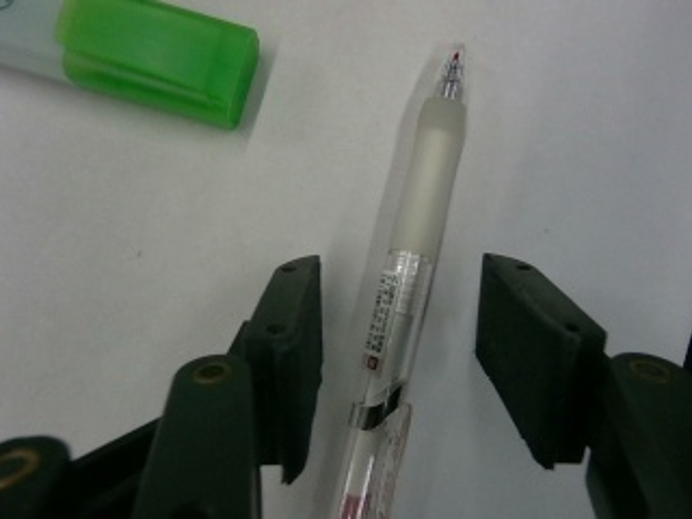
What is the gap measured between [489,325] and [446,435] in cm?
4.1

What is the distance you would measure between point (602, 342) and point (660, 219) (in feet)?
0.239

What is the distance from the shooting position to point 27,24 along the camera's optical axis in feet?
0.356

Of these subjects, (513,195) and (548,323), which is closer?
(548,323)

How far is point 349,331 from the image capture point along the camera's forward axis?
120mm

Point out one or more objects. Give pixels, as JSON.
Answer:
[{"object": "clear retractable pen", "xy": [409, 249]}]

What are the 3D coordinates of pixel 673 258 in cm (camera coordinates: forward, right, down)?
(12.1, 8.8, 0.0)

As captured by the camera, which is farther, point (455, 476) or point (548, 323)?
point (455, 476)

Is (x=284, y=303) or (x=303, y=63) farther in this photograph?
(x=303, y=63)

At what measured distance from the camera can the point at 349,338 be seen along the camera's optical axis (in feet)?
0.393

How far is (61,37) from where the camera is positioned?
108 millimetres

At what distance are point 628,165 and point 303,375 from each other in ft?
0.347

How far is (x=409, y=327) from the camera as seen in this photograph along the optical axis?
11.2 centimetres

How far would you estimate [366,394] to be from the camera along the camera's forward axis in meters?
0.111

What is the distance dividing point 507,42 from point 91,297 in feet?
0.417

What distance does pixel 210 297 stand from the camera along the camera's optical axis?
12.0 cm

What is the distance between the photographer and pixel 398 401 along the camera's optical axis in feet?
0.368

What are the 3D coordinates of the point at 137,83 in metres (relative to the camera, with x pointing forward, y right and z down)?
(0.110, -0.048, -0.041)
